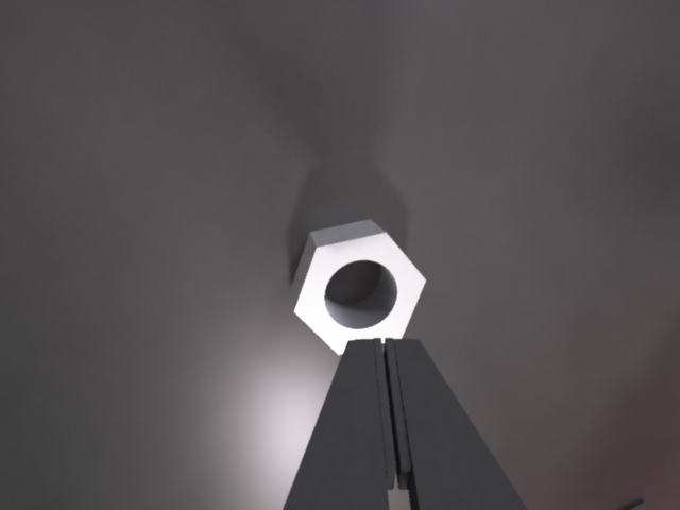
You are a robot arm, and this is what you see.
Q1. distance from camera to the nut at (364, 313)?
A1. 14.2 centimeters

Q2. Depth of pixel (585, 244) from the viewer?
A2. 16.2 centimeters

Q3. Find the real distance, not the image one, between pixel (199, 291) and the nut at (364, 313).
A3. 5.9 centimeters

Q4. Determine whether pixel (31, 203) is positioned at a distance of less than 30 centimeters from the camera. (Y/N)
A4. Y

